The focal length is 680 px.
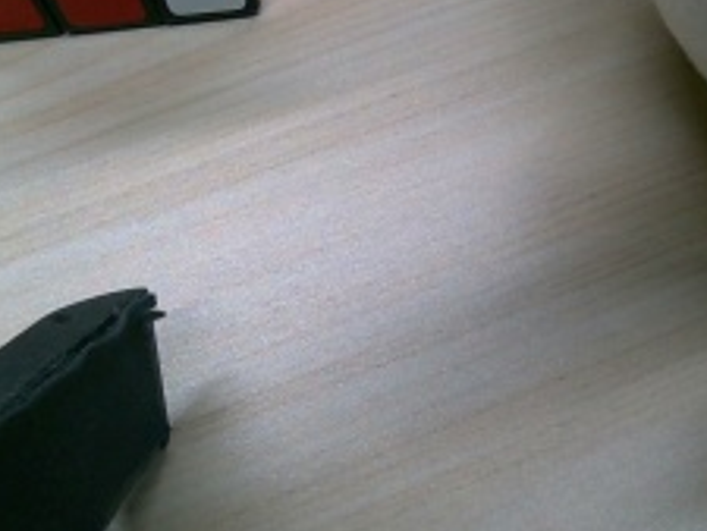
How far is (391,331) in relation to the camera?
10.3 cm

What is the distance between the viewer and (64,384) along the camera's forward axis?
71 millimetres

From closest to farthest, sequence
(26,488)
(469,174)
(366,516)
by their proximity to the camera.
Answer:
(26,488) < (366,516) < (469,174)

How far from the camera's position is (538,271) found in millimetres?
105

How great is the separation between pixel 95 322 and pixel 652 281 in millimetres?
79

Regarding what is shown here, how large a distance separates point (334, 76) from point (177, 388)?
0.204 feet

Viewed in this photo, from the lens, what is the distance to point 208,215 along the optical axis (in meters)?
0.12

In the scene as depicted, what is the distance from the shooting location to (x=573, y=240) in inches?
4.20

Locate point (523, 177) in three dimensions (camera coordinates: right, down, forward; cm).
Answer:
(2.9, -1.5, 11.3)

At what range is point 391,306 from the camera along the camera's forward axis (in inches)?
4.14

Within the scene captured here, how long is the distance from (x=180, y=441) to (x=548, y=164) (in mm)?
73

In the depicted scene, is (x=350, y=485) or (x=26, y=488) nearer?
(x=26, y=488)

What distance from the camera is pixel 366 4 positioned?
5.33 inches

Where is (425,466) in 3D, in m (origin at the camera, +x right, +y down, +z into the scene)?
(0.010, 0.028, 0.093)

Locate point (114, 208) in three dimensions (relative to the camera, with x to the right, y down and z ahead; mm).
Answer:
(-39, -9, 119)

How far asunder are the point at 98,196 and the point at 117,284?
0.02m

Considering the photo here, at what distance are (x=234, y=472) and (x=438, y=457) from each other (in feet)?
0.09

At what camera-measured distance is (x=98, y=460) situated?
7.6cm

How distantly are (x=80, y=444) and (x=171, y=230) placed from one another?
0.05m

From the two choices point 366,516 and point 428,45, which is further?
point 428,45

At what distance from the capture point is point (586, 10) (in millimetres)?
130

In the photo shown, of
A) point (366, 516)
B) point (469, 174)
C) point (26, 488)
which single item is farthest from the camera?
point (469, 174)

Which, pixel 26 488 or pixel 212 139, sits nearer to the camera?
pixel 26 488
